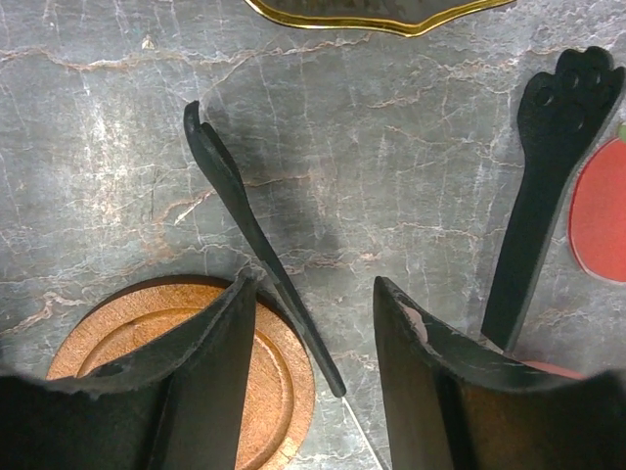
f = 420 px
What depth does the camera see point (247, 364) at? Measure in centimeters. 13.3 centimeters
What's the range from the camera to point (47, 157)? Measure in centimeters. 15.4 centimeters
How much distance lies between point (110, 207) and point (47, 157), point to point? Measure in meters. 0.027 meters
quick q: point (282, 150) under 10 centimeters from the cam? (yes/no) No
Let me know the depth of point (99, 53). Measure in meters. 0.150 meters
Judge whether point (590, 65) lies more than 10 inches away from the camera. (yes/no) No
